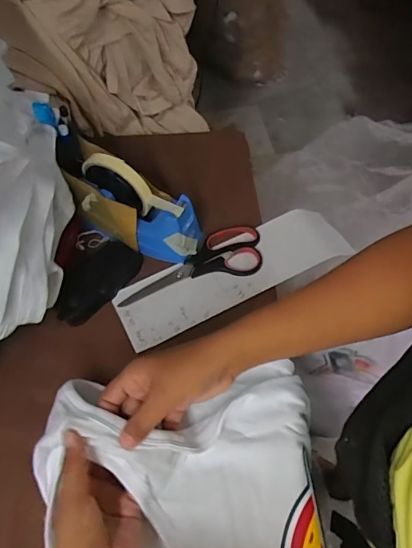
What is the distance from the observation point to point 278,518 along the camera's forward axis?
39.3 cm

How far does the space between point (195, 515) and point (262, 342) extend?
17.7cm

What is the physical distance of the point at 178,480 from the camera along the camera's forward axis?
403 millimetres

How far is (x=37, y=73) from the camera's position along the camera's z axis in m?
0.517

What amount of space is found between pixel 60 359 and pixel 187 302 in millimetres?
153

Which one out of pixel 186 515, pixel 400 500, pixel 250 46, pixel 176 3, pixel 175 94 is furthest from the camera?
pixel 250 46

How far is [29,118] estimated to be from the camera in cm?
41.3

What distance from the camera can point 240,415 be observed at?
0.434 meters

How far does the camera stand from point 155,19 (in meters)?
0.612

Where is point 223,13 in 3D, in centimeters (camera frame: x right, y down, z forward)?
(6.3, -95.4, 157.0)

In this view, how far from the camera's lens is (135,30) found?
0.603 m

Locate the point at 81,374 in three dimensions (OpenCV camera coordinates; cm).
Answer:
(-13.6, 11.0, 46.6)

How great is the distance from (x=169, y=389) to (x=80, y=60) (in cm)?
44.2

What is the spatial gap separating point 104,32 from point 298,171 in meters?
0.452

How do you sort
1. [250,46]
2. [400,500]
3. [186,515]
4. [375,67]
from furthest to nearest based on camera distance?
[375,67] → [250,46] → [186,515] → [400,500]

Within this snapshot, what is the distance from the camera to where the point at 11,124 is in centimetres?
39.4

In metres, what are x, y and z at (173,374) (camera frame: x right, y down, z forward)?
(-0.027, 0.082, 0.348)

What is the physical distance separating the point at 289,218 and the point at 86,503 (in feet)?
1.293

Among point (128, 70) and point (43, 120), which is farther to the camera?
point (128, 70)

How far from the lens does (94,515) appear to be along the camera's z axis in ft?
1.089

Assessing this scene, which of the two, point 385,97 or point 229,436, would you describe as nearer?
point 229,436

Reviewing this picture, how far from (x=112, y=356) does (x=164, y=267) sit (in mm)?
121

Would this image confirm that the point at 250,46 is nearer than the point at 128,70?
No
